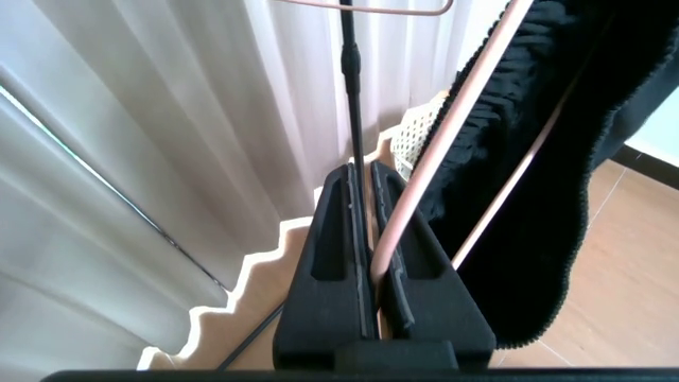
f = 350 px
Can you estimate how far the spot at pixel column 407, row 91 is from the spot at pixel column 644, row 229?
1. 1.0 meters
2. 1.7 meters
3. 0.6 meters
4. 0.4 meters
1. 1.0 meters
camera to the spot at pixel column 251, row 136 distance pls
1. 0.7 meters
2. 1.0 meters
2. 1.0 meters
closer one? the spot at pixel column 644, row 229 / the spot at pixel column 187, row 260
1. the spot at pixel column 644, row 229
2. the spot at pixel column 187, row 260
2. the spot at pixel column 187, row 260
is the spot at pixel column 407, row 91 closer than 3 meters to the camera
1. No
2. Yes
2. Yes
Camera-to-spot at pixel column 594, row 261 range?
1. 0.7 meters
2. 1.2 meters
2. 1.2 meters
